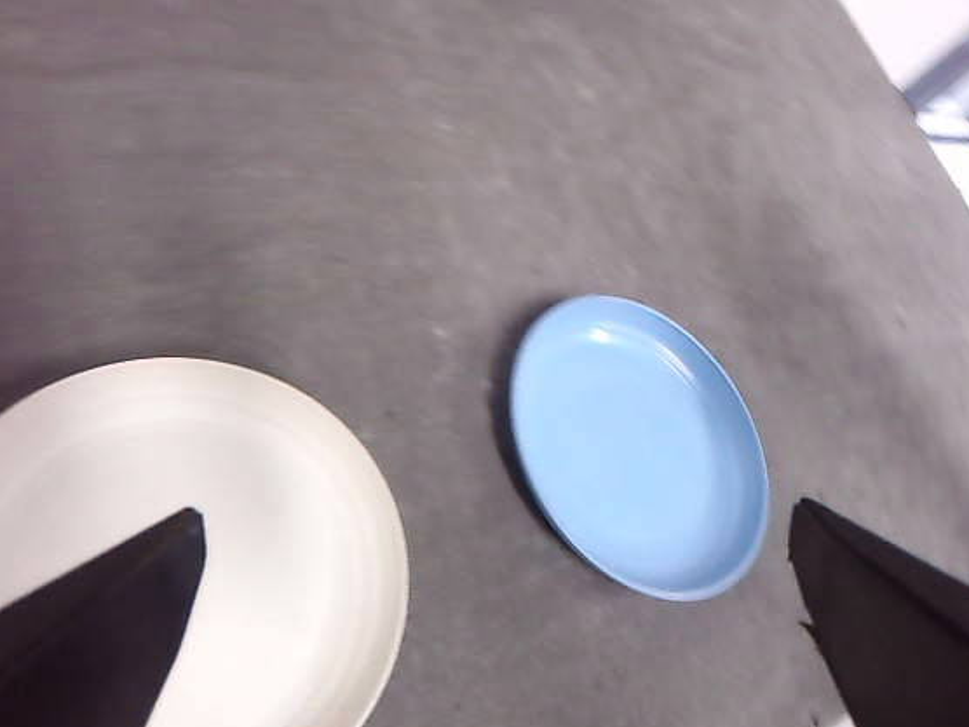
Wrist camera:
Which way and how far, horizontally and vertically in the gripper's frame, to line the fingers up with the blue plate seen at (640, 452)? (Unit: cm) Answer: 9 cm to the right / 18 cm down
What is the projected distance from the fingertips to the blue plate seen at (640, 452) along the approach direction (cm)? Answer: 36 cm
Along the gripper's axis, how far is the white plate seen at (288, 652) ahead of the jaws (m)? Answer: 0.19 m
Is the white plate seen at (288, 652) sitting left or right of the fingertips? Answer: left
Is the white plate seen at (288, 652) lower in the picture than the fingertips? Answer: yes
